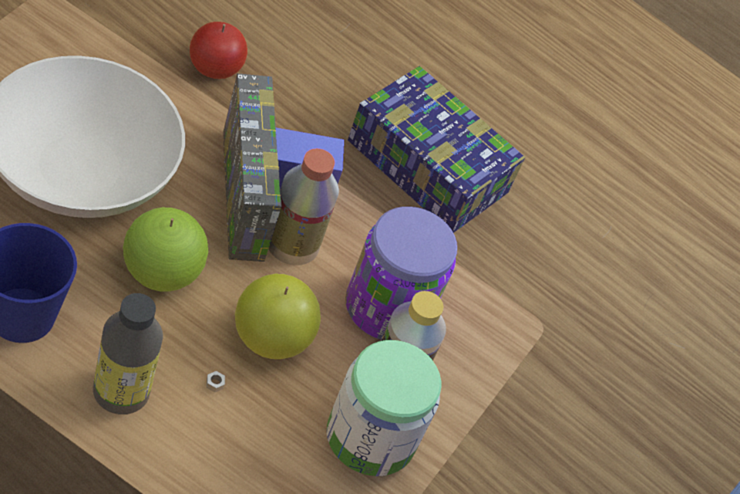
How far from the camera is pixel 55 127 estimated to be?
161.4 centimetres

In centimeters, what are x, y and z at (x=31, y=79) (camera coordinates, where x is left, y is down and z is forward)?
(34.2, -16.9, 159.6)

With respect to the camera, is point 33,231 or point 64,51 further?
point 64,51

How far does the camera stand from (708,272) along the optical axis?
1.713 meters

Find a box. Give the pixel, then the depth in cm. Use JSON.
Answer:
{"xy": [251, 168], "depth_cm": 152.9}

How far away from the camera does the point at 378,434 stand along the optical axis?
4.588 ft

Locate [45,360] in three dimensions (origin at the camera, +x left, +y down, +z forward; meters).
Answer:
(0.298, 0.104, 1.455)

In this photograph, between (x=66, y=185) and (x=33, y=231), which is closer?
(x=33, y=231)

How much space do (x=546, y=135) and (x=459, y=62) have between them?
0.135 meters

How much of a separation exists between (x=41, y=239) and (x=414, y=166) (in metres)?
0.408

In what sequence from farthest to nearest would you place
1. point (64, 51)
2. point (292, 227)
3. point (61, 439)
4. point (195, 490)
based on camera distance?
point (61, 439) → point (64, 51) → point (292, 227) → point (195, 490)

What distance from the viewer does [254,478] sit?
1.431m

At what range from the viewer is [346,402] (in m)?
1.407

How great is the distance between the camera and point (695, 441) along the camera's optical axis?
1.572 metres

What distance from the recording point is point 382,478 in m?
1.462

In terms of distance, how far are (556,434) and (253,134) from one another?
0.417 m

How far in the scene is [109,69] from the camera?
161.8 cm

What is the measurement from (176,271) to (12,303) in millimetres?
165
